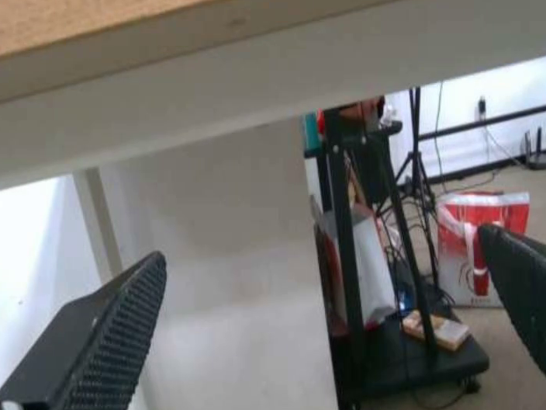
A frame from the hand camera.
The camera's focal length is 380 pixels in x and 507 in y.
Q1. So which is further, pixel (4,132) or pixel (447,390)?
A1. pixel (447,390)

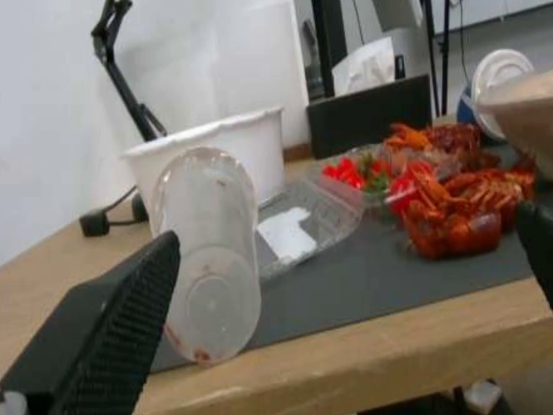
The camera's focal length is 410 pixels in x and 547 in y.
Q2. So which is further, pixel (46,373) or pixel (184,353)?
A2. pixel (184,353)

